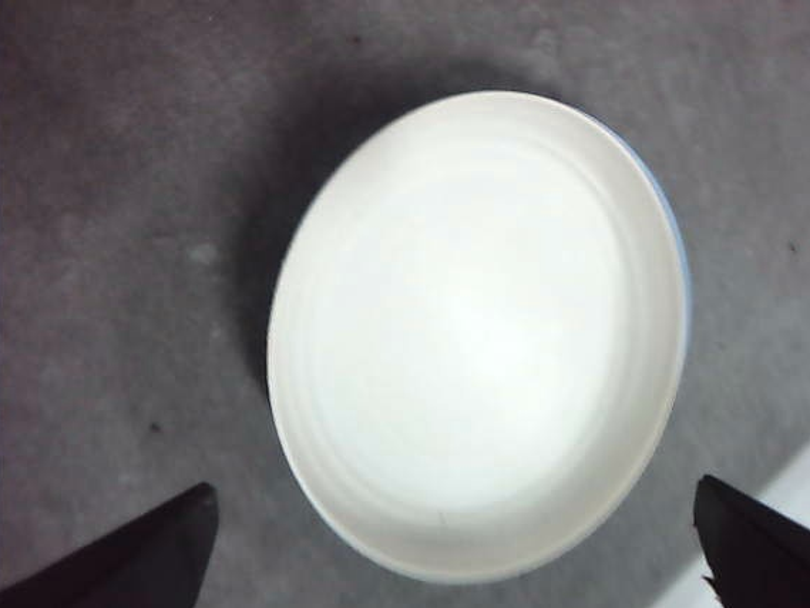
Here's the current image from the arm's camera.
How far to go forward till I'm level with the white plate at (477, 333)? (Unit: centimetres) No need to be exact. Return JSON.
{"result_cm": 17}

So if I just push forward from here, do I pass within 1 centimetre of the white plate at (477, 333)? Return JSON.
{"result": false}

